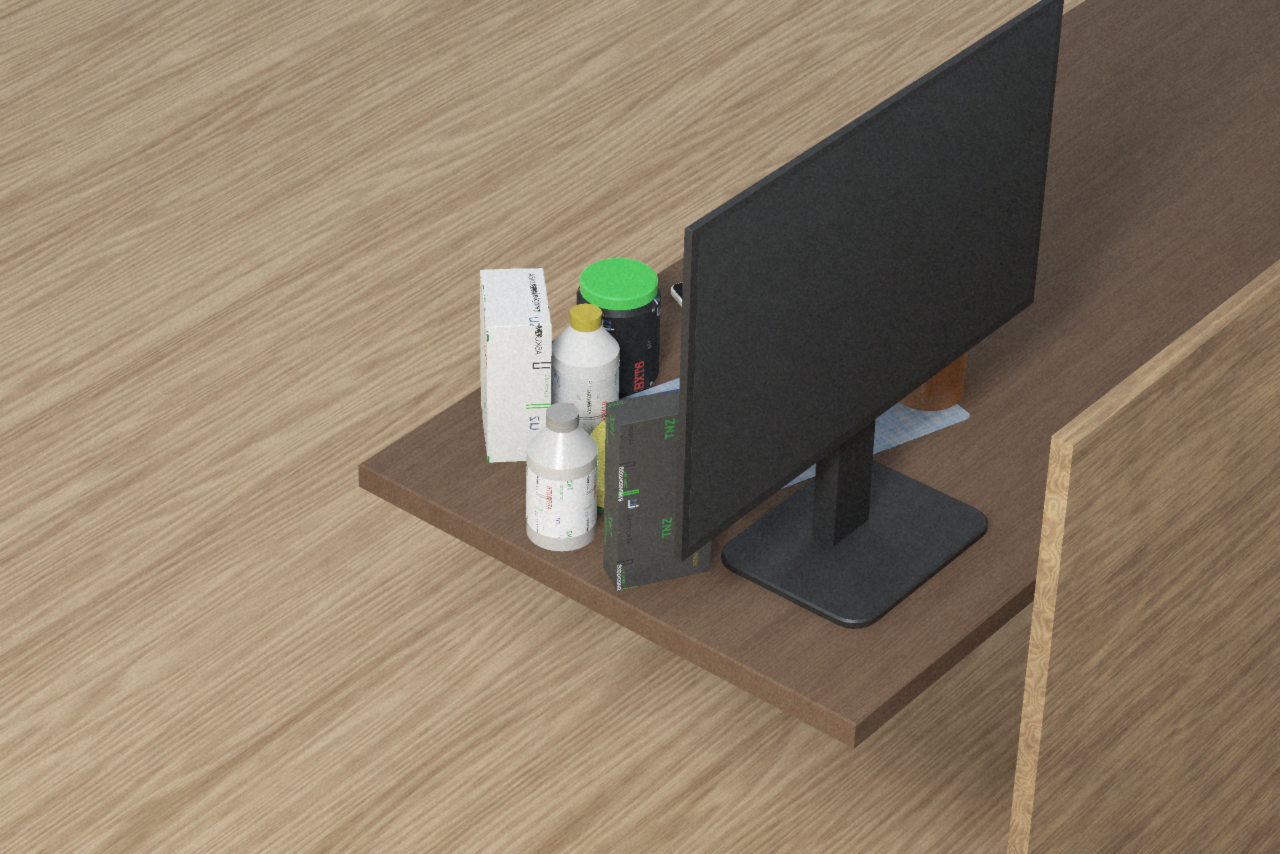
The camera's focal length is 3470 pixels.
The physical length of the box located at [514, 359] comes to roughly 0.2 m.
